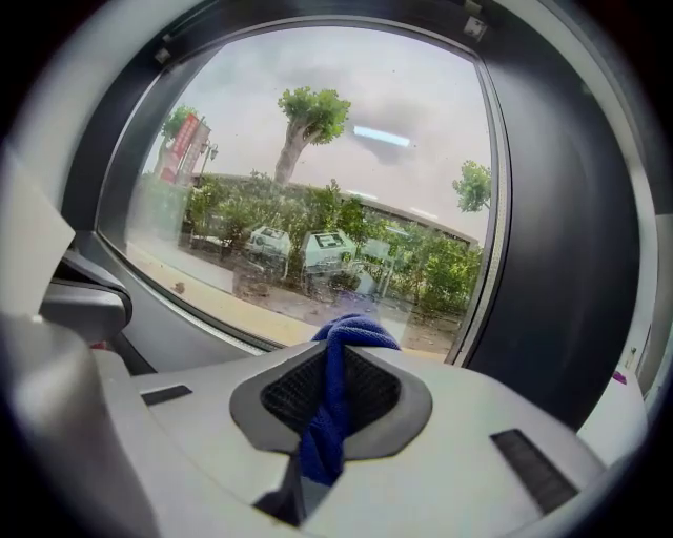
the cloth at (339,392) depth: 9.2 centimetres
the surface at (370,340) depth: 9.6 centimetres
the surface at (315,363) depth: 8.6 centimetres
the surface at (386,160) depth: 15.7 centimetres
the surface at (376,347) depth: 9.4 centimetres
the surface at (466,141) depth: 12.9 centimetres
